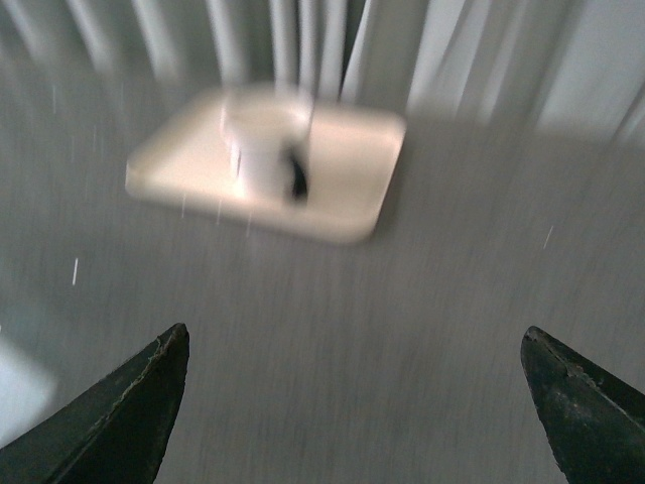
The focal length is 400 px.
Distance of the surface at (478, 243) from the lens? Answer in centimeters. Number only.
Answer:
34.0
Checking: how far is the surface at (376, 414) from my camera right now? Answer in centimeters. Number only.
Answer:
25.5
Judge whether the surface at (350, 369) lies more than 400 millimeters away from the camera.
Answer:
Nope
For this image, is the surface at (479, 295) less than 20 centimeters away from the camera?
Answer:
Nope
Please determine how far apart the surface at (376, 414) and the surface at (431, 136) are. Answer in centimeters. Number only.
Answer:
29.3
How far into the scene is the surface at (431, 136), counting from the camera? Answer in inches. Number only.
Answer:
16.7
